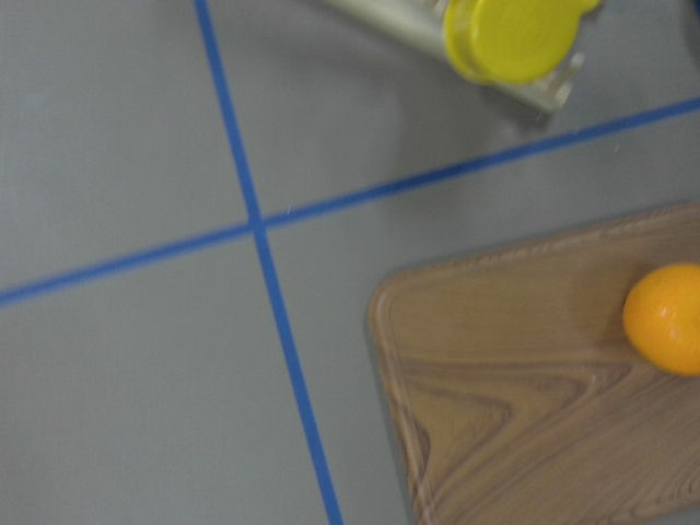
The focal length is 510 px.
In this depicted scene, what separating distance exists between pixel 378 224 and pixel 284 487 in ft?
0.699

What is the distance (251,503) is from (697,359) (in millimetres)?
331

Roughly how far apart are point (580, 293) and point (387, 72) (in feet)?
0.759

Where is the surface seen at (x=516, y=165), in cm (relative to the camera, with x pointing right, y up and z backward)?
(13.4, 8.0, -40.9)

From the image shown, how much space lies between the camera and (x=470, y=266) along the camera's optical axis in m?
0.387

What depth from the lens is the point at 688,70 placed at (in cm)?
41.9

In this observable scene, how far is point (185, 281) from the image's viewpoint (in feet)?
1.298

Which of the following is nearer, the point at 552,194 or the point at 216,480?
the point at 216,480

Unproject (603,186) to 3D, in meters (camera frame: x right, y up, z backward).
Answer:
(0.204, 0.063, -0.408)

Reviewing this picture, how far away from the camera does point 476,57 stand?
31.6 centimetres

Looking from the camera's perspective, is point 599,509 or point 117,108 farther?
point 117,108

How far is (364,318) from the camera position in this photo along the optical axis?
0.395 meters

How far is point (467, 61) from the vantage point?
328 millimetres

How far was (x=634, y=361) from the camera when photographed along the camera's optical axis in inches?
15.05

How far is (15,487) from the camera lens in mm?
379

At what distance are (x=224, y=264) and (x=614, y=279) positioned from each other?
0.300 m

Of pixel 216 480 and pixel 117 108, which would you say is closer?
pixel 216 480

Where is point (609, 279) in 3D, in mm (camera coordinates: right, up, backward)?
(198, -11, -387)

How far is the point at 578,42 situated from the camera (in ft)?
1.376

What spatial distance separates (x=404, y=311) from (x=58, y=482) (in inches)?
11.44

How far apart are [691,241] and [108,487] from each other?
48.3 cm
